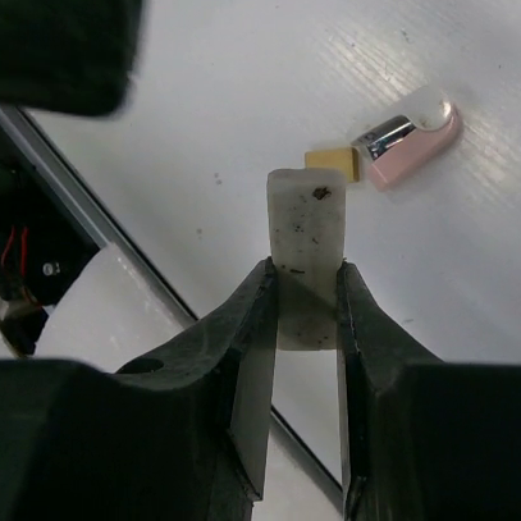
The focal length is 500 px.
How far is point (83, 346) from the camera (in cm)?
39.3
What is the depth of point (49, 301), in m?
0.406
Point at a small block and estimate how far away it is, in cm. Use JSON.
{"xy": [343, 159], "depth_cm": 31.5}
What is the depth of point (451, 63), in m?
0.305
